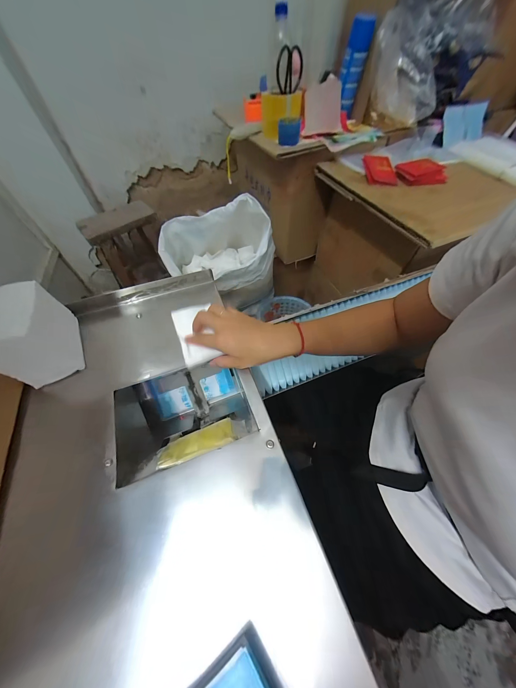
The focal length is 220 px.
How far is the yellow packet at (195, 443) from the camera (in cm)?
30.4
